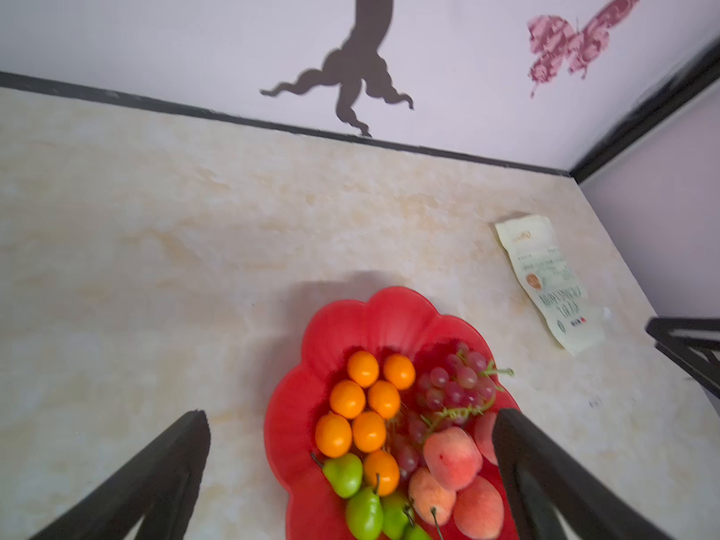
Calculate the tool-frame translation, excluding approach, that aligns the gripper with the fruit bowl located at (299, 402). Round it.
left: 4cm, down: 14cm
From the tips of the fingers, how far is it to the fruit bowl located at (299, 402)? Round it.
19cm
